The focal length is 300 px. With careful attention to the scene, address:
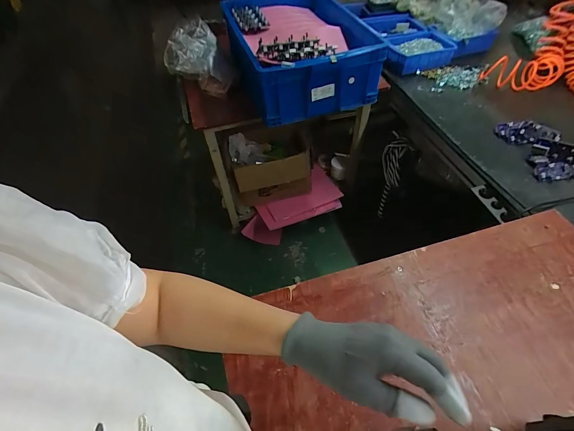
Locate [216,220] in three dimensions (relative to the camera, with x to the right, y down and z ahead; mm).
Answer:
(-385, 32, 1663)

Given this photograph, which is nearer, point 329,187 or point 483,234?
point 483,234

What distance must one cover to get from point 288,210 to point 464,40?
107.2 centimetres

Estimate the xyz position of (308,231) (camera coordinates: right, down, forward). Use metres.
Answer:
(0.116, 0.092, 1.649)

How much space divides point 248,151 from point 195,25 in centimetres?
53.2

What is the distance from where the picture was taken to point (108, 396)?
0.19 meters

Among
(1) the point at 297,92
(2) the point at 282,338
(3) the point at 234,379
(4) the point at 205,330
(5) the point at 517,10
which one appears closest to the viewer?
(2) the point at 282,338

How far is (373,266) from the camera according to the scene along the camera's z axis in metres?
0.62

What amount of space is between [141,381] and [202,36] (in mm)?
1200

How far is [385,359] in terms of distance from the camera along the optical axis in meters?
0.25

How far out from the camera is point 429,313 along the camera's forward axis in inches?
21.73

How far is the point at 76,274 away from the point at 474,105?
1307 millimetres

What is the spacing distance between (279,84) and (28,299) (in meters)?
0.87

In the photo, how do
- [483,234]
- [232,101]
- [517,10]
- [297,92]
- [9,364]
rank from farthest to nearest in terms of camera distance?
[517,10] > [232,101] > [297,92] > [483,234] > [9,364]

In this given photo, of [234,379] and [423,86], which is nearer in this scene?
[234,379]

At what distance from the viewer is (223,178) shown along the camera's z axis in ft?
4.46

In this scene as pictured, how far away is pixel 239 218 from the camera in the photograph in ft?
5.07

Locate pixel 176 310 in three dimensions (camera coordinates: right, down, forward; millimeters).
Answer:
(-122, 105, 329)

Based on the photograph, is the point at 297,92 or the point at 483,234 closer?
the point at 483,234

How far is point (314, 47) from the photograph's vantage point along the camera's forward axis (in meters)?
0.98

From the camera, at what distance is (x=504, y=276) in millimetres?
600

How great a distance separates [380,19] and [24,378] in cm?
194.2

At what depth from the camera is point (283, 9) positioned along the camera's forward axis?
1.28 meters
